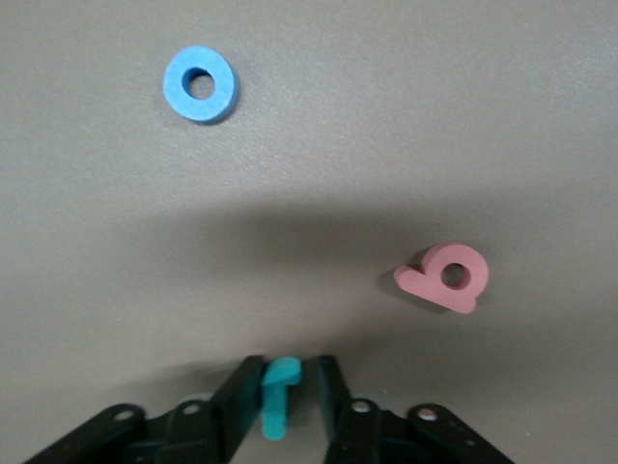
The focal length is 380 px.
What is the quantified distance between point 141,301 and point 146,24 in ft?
0.34

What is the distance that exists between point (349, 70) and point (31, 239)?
5.39 inches

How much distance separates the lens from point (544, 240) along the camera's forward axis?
5.77 inches

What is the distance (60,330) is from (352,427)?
122mm

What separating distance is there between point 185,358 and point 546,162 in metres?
0.16

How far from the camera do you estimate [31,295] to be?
146mm

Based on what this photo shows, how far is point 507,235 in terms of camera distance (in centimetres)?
14.6

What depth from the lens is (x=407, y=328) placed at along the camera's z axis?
15.1cm

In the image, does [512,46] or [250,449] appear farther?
[250,449]

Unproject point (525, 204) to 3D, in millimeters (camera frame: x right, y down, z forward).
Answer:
(83, -12, 144)

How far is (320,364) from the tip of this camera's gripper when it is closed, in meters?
0.02

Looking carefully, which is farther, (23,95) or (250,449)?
(250,449)

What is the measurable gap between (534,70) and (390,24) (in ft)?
0.18

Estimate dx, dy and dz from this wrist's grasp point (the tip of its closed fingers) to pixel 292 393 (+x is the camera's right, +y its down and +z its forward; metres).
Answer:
(0.002, 0.003, -0.010)

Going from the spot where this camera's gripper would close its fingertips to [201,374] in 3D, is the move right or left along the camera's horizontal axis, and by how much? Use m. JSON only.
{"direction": "left", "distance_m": 0.035}

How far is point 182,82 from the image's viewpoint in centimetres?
13.1

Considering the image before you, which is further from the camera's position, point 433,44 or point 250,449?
point 250,449

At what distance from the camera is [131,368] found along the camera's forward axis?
5.93 inches

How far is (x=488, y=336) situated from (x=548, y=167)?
0.232 ft

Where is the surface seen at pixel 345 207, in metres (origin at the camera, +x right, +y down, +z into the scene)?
(0.013, -0.011, 0.144)

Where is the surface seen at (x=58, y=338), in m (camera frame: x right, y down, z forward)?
(-0.102, 0.041, 0.149)

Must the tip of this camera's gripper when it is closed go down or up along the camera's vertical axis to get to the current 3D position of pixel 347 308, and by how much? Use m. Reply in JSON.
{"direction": "up", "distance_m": 0.033}

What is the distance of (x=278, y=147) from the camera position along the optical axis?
14.0 cm

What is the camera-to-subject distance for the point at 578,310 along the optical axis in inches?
5.92

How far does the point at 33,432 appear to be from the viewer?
6.04 inches
